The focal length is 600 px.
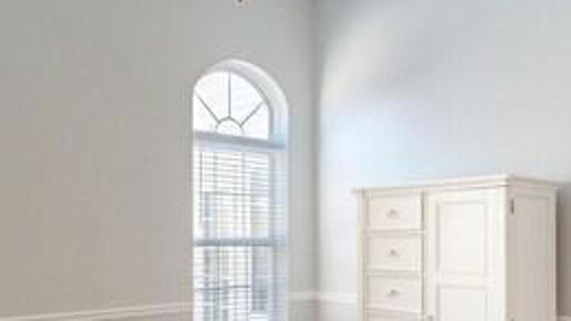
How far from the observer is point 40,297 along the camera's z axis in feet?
11.2

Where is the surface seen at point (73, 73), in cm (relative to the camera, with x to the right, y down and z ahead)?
(-123, -48, 369)

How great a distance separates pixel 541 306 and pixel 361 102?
6.70 ft

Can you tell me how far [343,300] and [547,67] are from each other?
85.4 inches

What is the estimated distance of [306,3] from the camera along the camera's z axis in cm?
497

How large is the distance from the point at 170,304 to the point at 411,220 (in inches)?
65.9

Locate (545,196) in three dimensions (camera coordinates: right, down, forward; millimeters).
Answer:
(1420, 206, 3200)

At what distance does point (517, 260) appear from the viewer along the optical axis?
2998 mm

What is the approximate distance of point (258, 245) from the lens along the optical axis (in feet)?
14.9

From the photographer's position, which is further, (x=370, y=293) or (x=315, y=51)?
(x=315, y=51)

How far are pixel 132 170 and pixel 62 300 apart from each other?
89 centimetres

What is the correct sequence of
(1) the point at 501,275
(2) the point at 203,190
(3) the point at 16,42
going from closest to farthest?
(1) the point at 501,275, (3) the point at 16,42, (2) the point at 203,190

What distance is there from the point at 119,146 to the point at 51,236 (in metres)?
0.69

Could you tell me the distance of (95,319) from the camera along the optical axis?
3.60m

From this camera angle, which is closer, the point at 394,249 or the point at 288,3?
the point at 394,249

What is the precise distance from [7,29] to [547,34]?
3.00 meters

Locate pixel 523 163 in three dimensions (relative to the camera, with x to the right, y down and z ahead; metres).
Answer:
(1.41, 0.03, 3.50)

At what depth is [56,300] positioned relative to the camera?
3.47 m

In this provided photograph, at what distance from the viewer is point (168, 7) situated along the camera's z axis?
414cm

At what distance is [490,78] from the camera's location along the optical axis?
373cm

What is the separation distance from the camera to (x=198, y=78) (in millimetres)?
4239

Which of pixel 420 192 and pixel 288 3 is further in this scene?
pixel 288 3

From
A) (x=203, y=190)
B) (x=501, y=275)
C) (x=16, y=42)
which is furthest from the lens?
(x=203, y=190)
